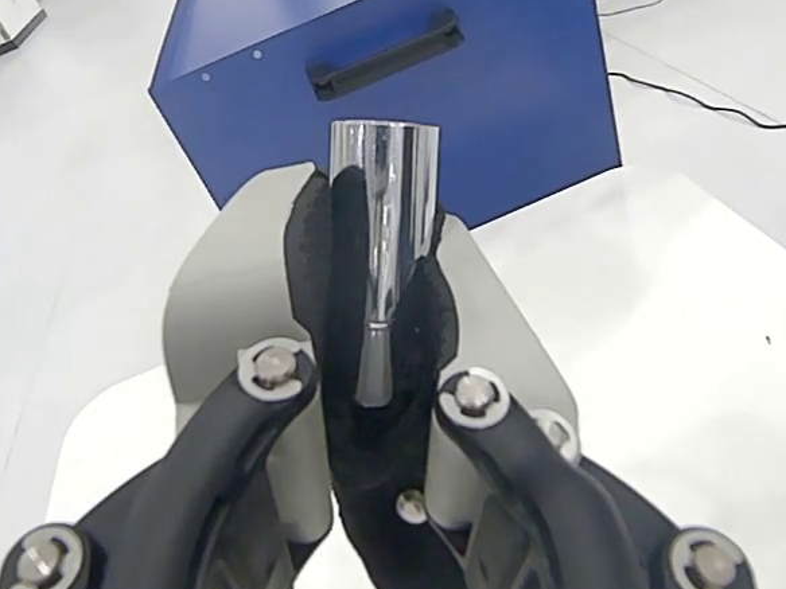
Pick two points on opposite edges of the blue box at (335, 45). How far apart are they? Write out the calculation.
True size: about 46.8 cm
Endpoints: (168, 31), (605, 68)
Size in pixels = sqrt((605 - 168)^2 + (68 - 31)^2) = 439 px
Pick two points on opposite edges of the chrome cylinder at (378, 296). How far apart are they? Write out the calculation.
True size: about 4.8 cm
Endpoints: (375, 407), (385, 122)
Size in pixels = sqrt((385 - 375)^2 + (407 - 122)^2) = 285 px
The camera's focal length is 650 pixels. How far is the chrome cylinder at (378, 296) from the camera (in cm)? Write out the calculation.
Depth = focal length * true size / size in pixels = 650 * 4.8 / 285 = 10.9 cm
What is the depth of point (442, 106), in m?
0.604
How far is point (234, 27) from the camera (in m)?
0.642
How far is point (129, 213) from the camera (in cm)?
233.3
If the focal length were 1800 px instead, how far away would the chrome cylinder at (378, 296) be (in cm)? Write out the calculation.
Depth = focal length * true size / size in pixels = 1800 * 4.8 / 285 = 30.3 cm
